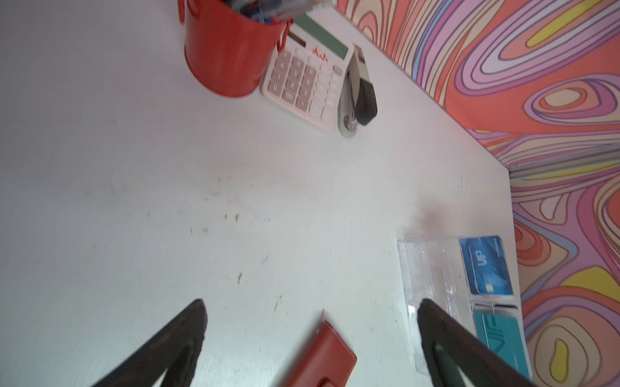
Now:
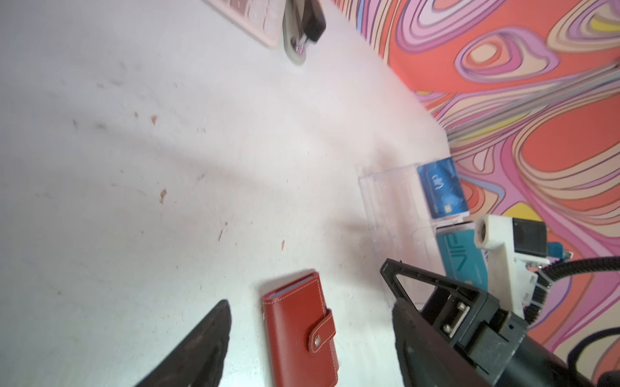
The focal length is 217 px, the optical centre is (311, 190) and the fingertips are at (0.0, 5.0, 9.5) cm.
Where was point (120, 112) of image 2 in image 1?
[216, 216]
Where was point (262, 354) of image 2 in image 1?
out of view
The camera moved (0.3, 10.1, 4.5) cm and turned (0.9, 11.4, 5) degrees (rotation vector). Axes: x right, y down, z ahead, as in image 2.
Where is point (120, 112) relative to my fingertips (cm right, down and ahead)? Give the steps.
In image 1: (216, 216)
Lens distortion: small
With the camera's turn undone = (216, 216) rotated by (-0.9, -11.4, -5) degrees = (162, 234)
Shift in y = 234 − 112 = 122 px
Pixels from centre = 234 − 190 = 44 px
Depth = (focal length × move down − pixels from centre × move ahead) ÷ shift = (217 × 10.1 − 44 × 4.5) ÷ 122 = (2191.7 − 198) ÷ 122 = 1993.7 ÷ 122 = 16.3 cm
Right of the camera ≈ -14.4 cm
Down from the camera ≈ -5.5 cm
Offset = (right, down, depth) − fingertips = (-14.4, -5.5, 16.3) − (0.0, 5.0, 9.5) = (-14.4, -10.5, 6.8) cm
Between the fingers? no
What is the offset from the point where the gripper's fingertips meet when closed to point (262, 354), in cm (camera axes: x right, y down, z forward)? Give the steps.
In image 1: out of view, so can't triangulate
Depth ≈ 19.9 cm
Right of the camera ≈ -4.5 cm
Down from the camera ≈ 14.2 cm
Offset = (right, down, depth) − fingertips = (-4.5, 14.2, 19.9) − (0.0, 5.0, 9.5) = (-4.5, 9.2, 10.4) cm
Between the fingers? no
